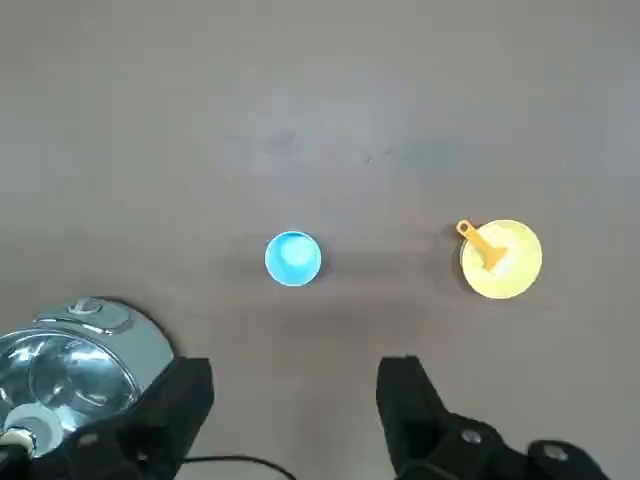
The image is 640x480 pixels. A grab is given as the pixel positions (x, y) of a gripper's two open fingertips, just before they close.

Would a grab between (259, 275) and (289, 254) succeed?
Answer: Yes

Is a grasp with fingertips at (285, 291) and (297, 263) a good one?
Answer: Yes

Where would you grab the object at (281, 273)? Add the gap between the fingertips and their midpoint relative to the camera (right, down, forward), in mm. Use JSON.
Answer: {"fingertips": [[264, 244], [323, 239]], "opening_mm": 89, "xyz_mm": [-43, -3, 581]}

